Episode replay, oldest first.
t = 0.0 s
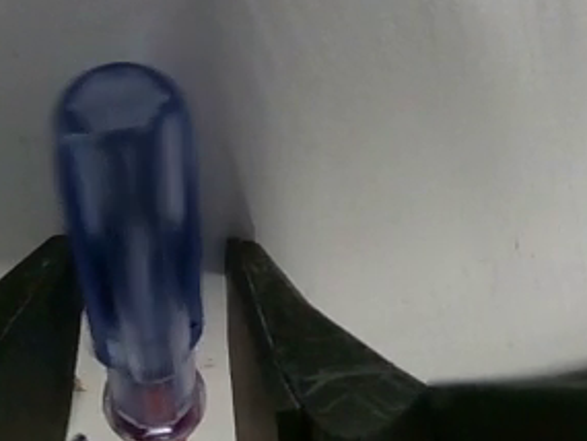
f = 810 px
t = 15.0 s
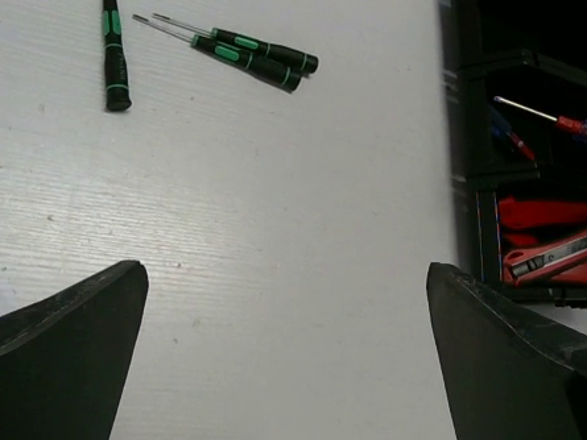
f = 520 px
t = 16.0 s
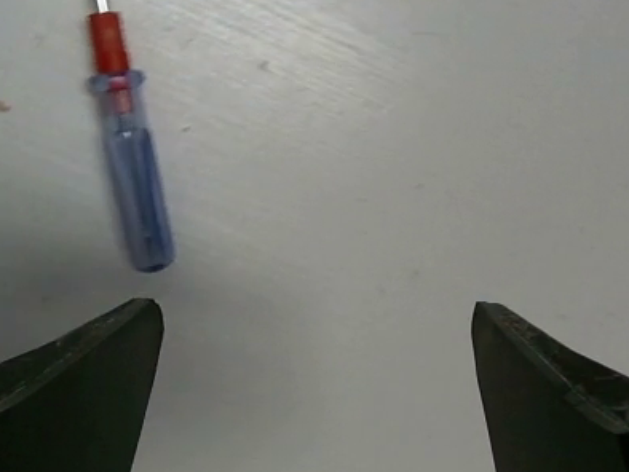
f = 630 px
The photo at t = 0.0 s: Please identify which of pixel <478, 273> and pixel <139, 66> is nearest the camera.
Pixel <139, 66>.
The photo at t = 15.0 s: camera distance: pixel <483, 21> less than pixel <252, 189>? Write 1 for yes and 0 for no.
0
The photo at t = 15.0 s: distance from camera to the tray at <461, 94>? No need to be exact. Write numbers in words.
Five hundred forty-five millimetres.
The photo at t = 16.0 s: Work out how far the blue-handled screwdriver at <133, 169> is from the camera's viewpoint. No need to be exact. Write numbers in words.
Two hundred fifty-two millimetres.
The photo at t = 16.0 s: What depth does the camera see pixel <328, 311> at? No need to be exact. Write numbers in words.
Three hundred eight millimetres.
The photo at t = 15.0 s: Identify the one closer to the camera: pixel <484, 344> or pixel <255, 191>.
Pixel <484, 344>.
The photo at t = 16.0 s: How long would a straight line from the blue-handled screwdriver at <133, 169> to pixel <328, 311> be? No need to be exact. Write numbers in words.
One hundred sixteen millimetres.
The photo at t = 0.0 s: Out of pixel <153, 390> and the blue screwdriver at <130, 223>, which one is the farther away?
Pixel <153, 390>.
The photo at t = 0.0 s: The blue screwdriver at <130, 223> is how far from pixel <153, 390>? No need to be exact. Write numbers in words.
Thirty-six millimetres.
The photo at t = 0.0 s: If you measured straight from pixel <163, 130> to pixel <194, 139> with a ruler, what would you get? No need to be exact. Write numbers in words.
Ten millimetres.
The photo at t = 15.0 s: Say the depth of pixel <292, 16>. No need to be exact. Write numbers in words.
Four hundred eighty-nine millimetres.
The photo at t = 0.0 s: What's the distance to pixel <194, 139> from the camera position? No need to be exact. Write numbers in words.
One hundred thirty millimetres.
